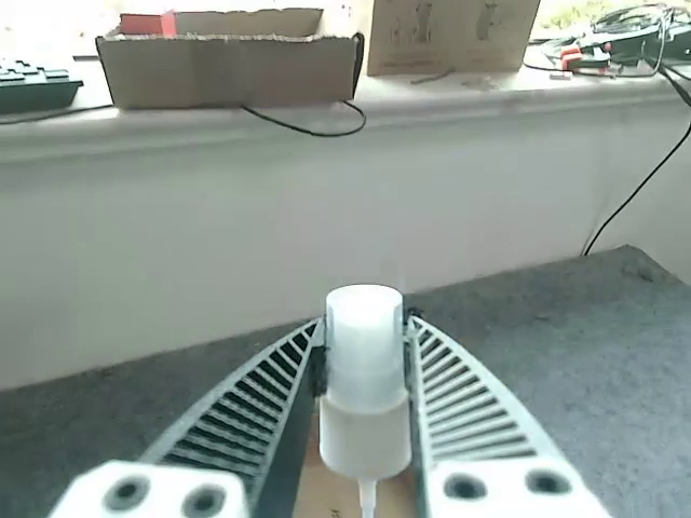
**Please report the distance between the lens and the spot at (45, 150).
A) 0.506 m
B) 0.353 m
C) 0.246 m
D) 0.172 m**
B)

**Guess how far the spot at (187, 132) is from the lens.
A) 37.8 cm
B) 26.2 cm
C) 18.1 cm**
A)

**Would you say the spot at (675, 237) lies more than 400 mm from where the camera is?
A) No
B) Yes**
B)

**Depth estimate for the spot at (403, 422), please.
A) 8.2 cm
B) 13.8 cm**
B)

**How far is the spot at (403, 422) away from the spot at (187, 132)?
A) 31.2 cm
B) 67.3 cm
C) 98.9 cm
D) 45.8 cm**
A)

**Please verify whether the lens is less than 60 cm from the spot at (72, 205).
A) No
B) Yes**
B)

